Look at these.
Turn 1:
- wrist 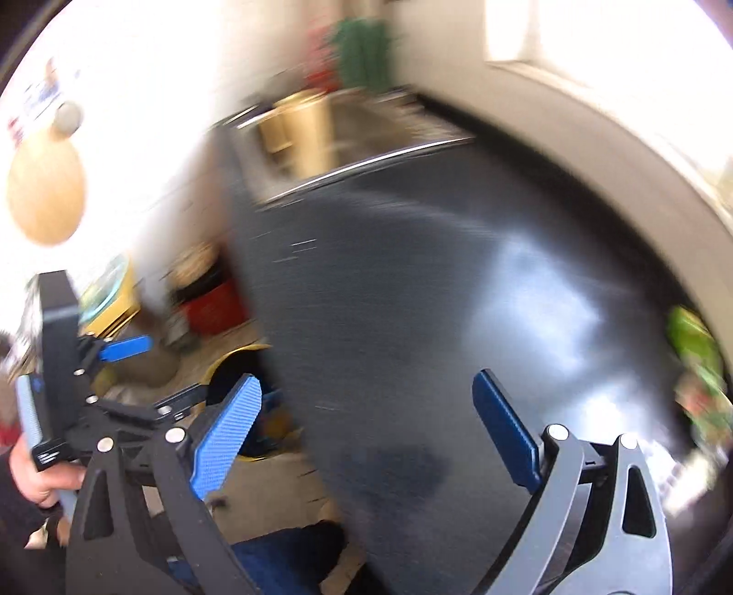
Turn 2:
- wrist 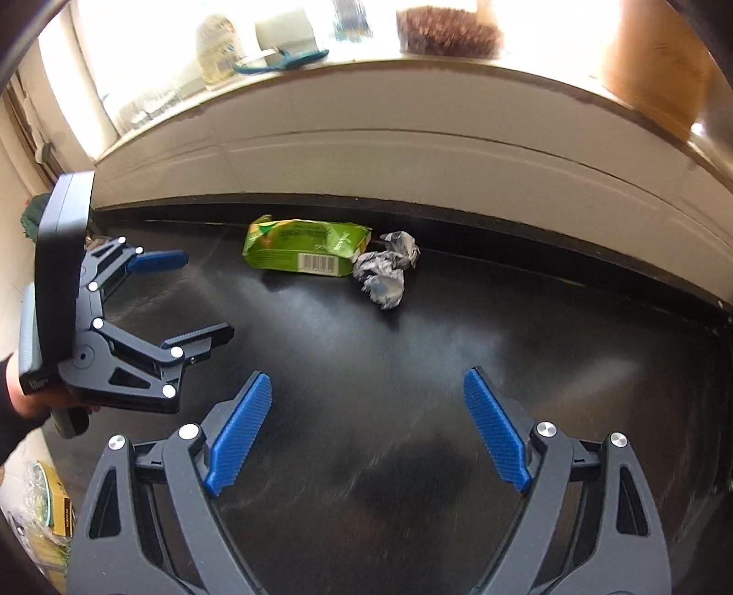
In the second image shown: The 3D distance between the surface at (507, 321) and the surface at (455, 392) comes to 0.076 m.
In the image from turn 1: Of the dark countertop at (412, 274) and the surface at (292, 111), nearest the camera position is the dark countertop at (412, 274).
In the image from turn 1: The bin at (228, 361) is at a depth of 0.549 m.
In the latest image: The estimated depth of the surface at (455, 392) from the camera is 0.193 m.
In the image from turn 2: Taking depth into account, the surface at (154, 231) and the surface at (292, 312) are 0.367 m apart.
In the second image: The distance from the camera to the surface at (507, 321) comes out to 0.216 m.
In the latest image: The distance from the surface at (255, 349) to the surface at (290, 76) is 0.235 m.
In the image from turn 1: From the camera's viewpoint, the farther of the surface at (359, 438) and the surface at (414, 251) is the surface at (414, 251).
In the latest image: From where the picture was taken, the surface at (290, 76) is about 0.163 m away.
